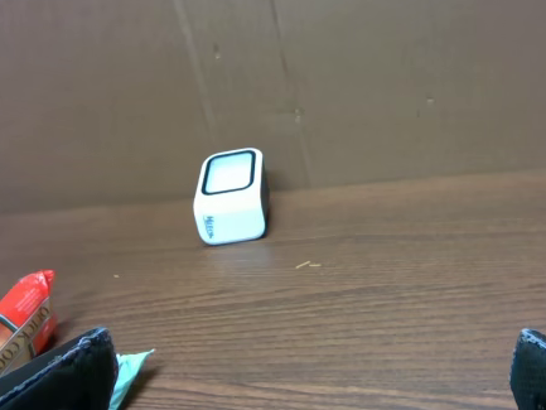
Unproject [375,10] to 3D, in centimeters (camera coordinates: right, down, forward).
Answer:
(13.3, -25.3, 51.7)

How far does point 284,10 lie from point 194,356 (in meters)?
0.446

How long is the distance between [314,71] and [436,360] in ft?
1.377

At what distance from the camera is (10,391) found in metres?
0.069

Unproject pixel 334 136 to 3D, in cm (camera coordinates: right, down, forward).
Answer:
(9.5, -10.3, 61.4)

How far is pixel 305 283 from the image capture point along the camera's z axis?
16.98 inches

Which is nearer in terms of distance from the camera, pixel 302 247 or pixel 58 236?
pixel 302 247

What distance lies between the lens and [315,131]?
61.9 cm

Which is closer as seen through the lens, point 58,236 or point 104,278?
point 104,278

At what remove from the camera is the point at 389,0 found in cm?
50.7

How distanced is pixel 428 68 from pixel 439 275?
0.958ft

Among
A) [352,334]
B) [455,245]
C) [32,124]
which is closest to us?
[352,334]

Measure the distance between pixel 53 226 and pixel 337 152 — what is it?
51.7cm

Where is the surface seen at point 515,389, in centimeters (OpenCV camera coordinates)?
(5.6, 4.3, 8.9)

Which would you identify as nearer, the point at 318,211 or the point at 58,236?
the point at 318,211

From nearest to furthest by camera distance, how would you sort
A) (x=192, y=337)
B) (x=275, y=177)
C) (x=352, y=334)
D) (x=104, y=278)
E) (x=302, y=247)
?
(x=352, y=334) → (x=192, y=337) → (x=302, y=247) → (x=104, y=278) → (x=275, y=177)

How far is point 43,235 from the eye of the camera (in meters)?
0.730

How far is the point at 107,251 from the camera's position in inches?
24.13

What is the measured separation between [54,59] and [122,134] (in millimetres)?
157

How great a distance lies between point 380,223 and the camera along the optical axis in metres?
0.503

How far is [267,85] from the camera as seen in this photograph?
1.997ft

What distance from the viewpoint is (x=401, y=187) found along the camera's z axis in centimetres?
58.2

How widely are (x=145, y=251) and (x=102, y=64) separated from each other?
32.0 cm
